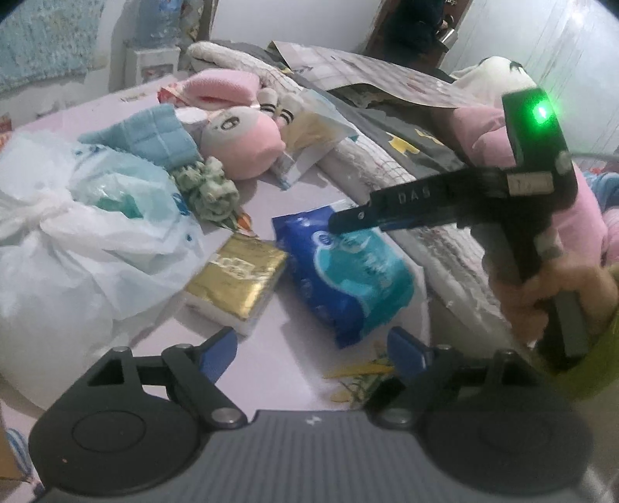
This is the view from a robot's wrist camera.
Point to a gold tissue pack, then give the depth in mm. Not visible? Then just say 'none'. -> (238,281), 209 mm
Find a lilac table and give the pixel. Not visible? Then just say 'none'. -> (294,182)
Determine the distance from point (281,324) to point (298,332). (Unit: mm) -> 15
Which one is more in the foreground, point (161,302) or the green scrunchie? Not visible? Then just say 'none'. -> point (161,302)
Find a tied white plastic bag and give the pixel. Not visible? Then just say 'none'. -> (85,240)
